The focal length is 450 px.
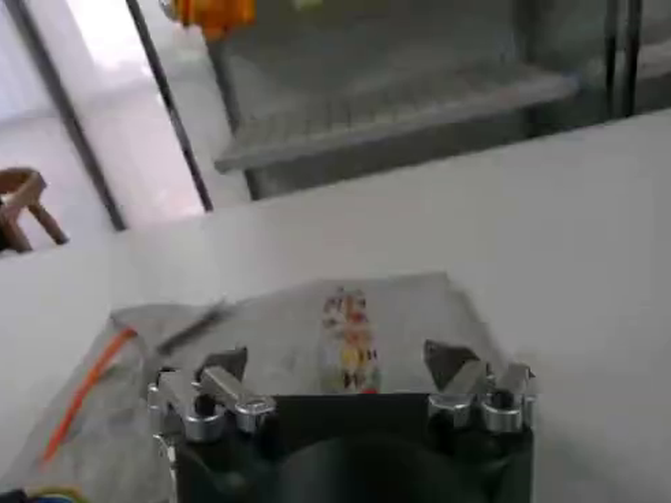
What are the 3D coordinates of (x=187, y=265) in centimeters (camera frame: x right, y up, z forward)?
(-16.6, -1.6, 50.5)

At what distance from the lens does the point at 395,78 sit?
4.685 feet

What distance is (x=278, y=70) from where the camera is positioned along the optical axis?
55.95 inches

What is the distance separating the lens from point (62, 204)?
1935mm

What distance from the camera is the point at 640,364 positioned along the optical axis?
10.06 inches

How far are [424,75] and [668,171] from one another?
107.8cm

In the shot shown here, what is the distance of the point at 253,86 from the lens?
1.446 metres

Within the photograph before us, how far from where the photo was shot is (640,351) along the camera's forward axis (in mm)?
262

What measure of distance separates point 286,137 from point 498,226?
2.818ft

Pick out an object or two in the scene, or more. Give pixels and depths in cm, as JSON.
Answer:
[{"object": "grey shirt", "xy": [297, 335], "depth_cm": 34.8}]

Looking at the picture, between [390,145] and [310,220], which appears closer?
[310,220]

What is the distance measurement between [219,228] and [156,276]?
0.111 meters

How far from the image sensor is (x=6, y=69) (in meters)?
1.687

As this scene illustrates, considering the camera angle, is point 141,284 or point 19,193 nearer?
point 141,284

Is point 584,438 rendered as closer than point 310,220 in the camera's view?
Yes

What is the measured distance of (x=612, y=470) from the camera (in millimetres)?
207

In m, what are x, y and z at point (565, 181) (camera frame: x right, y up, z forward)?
(0.240, 0.073, 0.477)

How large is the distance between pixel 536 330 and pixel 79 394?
1.006 feet
